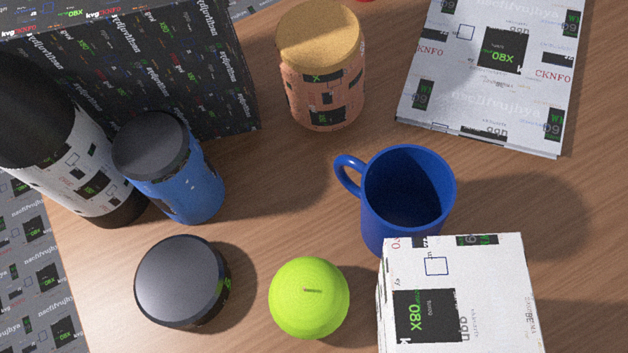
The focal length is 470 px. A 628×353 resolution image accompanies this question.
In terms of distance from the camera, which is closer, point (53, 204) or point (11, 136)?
point (11, 136)

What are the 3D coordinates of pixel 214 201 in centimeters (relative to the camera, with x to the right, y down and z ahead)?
(-9.9, 2.5, 46.7)

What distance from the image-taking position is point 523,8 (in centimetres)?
54.6

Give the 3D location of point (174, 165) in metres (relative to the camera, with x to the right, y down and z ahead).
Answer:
(-0.112, -0.009, 0.381)

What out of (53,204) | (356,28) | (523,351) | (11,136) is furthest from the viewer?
(53,204)

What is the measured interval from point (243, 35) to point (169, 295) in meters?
0.33

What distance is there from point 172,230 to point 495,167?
33.7 centimetres

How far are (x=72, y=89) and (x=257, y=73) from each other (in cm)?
21.1

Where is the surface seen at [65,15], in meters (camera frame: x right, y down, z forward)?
(-0.183, -0.119, 0.350)

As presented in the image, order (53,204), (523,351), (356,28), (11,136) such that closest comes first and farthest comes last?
(523,351), (11,136), (356,28), (53,204)

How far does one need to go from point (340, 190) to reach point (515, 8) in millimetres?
298

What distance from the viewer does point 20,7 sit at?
14.07 inches

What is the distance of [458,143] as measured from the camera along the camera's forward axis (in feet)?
1.63

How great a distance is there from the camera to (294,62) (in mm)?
417

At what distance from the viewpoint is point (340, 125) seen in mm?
504

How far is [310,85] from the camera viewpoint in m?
0.43

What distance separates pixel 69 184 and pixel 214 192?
12.7 centimetres

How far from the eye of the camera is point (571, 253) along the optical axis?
1.446 ft

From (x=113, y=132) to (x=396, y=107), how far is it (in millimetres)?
297

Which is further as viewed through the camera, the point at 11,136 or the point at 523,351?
the point at 11,136

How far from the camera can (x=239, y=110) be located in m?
0.48

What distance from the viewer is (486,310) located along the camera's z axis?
0.794ft

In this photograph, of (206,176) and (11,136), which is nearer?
(11,136)
